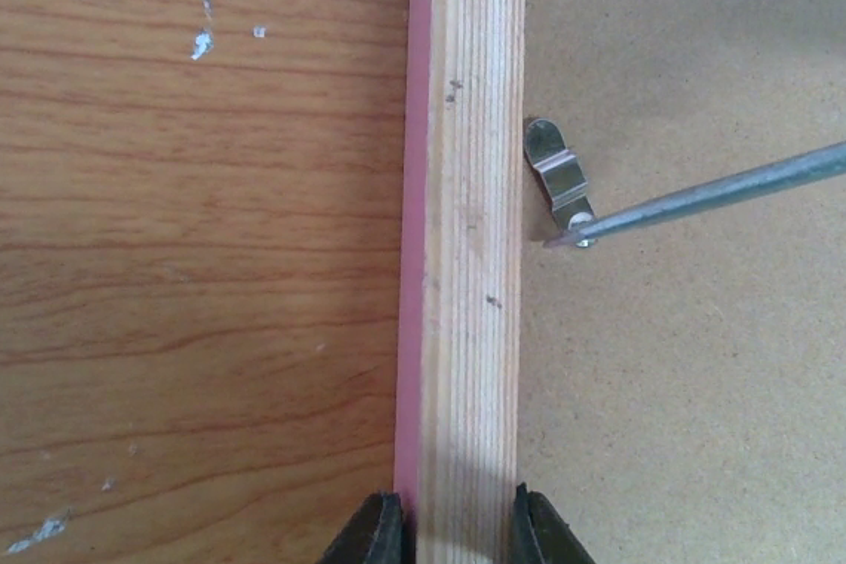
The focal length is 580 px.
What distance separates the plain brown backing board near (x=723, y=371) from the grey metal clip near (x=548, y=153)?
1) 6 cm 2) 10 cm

1

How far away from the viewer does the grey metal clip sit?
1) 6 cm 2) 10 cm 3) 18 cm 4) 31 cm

2

